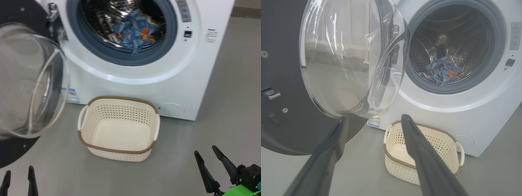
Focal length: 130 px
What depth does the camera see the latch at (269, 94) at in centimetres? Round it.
14 cm.
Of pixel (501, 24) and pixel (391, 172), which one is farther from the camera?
Pixel (391, 172).
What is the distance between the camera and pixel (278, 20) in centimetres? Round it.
12 cm.
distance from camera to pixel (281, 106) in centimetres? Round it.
15 cm.
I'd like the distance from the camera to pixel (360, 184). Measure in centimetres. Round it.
50 cm.
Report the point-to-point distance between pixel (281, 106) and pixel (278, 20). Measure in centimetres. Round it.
10 cm.
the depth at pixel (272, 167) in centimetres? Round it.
49 cm.
